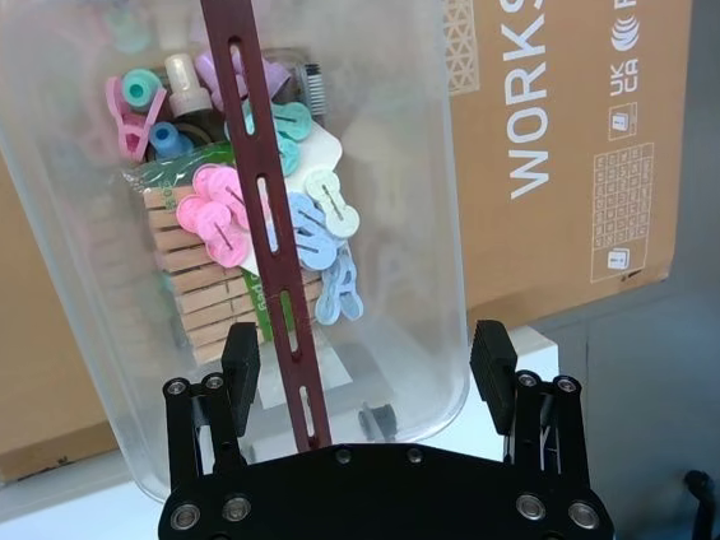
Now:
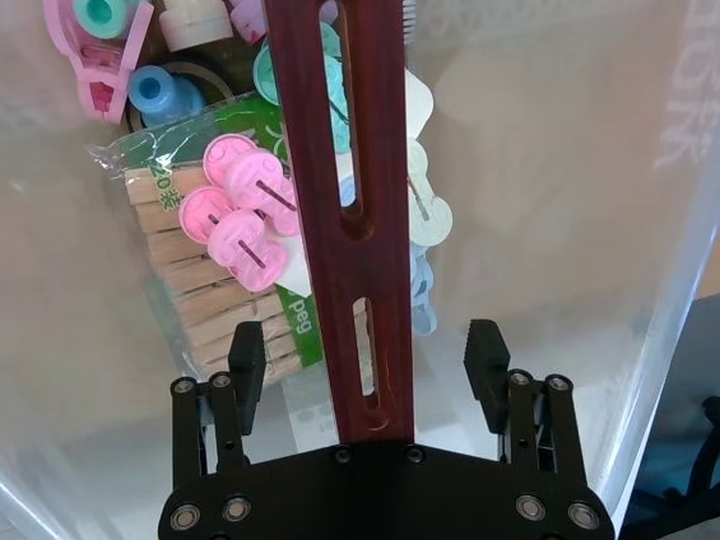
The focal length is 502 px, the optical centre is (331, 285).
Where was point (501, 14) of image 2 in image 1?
[379, 97]
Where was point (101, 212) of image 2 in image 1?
[123, 224]
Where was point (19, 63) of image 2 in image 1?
[85, 124]
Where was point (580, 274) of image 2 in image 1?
[474, 279]
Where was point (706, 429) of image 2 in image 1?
[695, 508]
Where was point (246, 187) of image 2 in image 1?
[219, 189]
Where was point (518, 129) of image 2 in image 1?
[404, 169]
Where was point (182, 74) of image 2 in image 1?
[182, 131]
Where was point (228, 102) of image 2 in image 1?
[209, 146]
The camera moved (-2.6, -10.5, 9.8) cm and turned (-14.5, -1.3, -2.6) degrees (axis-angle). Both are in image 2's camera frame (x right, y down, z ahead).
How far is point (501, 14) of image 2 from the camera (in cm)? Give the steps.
Same point in image 1: (379, 97)
Lens distortion: small
Without the rotation = (379, 97) rotated by (14.5, 1.3, 2.6) degrees = (411, -65)
Parallax in x = 411 - 501 = -90 px
Pixels from centre = 411 - 331 = 80 px
Depth = (focal length * move right - pixels from centre * move ahead) / parallax = (502 * (-2.6) - 80 * 9.8) / (-90) = (-1305.2 - 784) / (-90) = -2089.2 / (-90) = 23.2 cm
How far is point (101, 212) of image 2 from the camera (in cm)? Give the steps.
Same point in image 1: (123, 224)
Lens distortion: small
Without the rotation = (123, 224) rotated by (14.5, 1.3, 2.6) degrees = (129, 79)
Parallax in y = 79 - 212 = -133 px
Pixels from centre = 79 - 285 = -206 px
Depth = (focal length * move down - pixels from centre * move ahead) / parallax = (502 * (-10.5) - (-206) * 9.8) / (-133) = (-5271 - (-2018.8)) / (-133) = -3252.2 / (-133) = 24.5 cm
